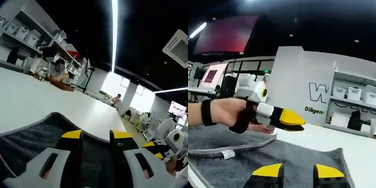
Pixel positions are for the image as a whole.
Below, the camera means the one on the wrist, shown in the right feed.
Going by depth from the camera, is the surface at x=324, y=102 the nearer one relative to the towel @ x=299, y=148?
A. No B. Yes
A
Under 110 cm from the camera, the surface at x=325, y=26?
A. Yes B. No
B
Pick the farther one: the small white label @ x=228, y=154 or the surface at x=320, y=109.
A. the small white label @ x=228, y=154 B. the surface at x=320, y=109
B
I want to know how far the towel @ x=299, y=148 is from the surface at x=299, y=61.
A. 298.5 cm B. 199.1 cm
A
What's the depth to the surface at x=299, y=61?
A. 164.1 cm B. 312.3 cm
B
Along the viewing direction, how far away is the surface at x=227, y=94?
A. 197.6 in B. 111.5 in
B
